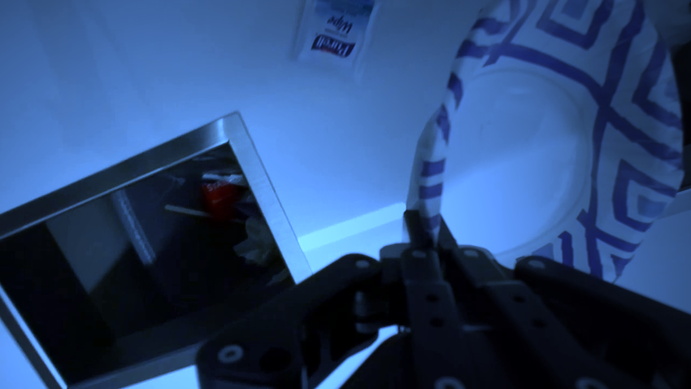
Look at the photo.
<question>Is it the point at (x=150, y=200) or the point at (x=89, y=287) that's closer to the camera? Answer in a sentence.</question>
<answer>In this photo, of the point at (x=150, y=200) and the point at (x=89, y=287), the one closer to the camera is the point at (x=150, y=200).</answer>
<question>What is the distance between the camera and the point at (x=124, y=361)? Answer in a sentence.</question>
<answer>The range from the camera to the point at (x=124, y=361) is 38.1cm.</answer>
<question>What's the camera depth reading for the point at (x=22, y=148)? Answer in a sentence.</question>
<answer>The estimated depth of the point at (x=22, y=148) from the camera is 32.6cm.</answer>
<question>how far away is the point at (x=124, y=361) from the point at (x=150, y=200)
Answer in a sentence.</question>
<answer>Measured in 3D, the distance from the point at (x=150, y=200) to the point at (x=124, y=361) is 16.8cm.</answer>
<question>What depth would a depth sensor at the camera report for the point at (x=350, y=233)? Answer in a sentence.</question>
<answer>The point at (x=350, y=233) appears at a camera distance of 32.2cm.</answer>
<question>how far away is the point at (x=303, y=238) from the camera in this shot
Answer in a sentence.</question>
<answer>In this image, the depth of the point at (x=303, y=238) is roughly 32.6cm.</answer>
